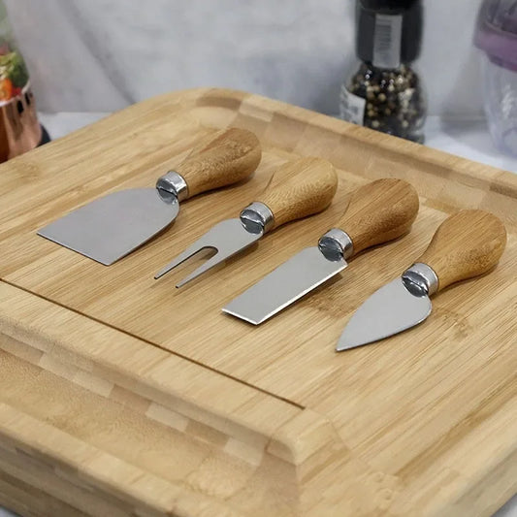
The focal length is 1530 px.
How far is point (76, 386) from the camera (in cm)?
63.9
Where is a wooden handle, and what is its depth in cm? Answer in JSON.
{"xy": [465, 246], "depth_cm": 68.5}
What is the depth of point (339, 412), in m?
0.617
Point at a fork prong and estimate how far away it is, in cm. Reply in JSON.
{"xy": [184, 256], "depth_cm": 69.7}
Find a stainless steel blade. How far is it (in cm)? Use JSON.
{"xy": [113, 223], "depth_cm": 72.6}
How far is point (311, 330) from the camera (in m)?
0.660
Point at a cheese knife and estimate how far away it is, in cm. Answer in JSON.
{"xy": [154, 204], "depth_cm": 73.8}
